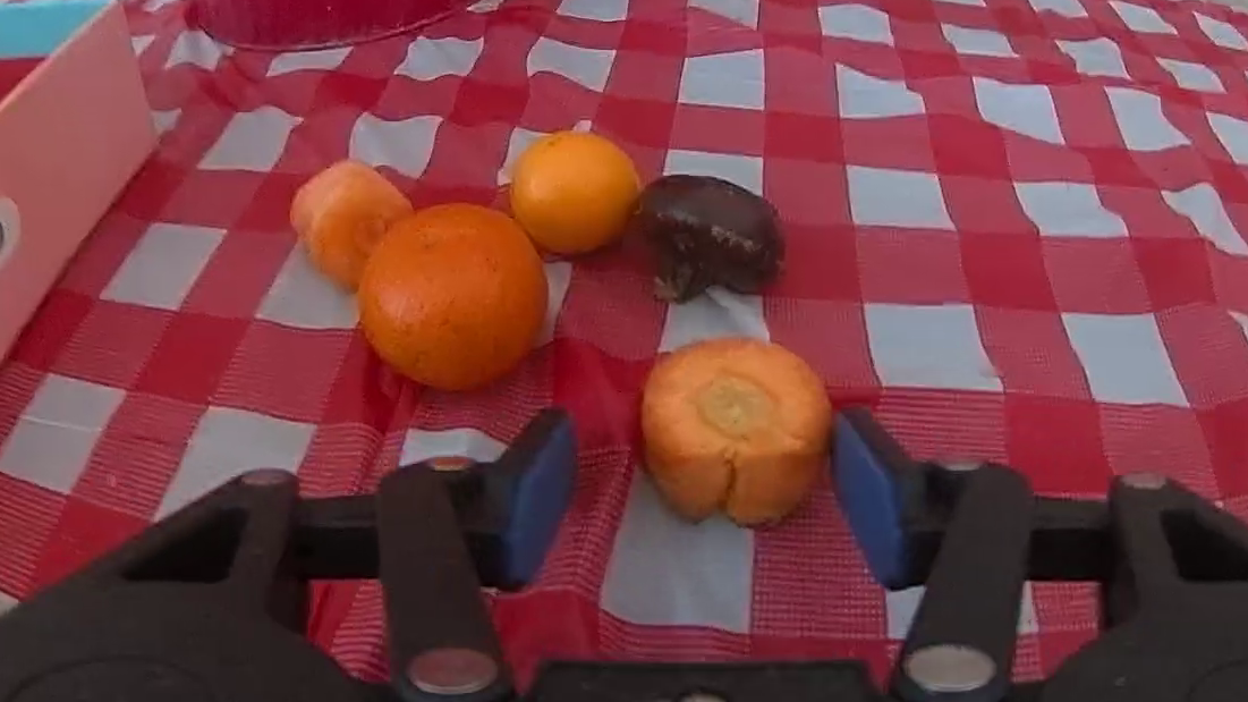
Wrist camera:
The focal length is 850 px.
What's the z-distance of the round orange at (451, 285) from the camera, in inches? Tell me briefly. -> The range from the camera to the round orange at (451, 285) is 6.5 in.
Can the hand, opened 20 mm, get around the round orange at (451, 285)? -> no
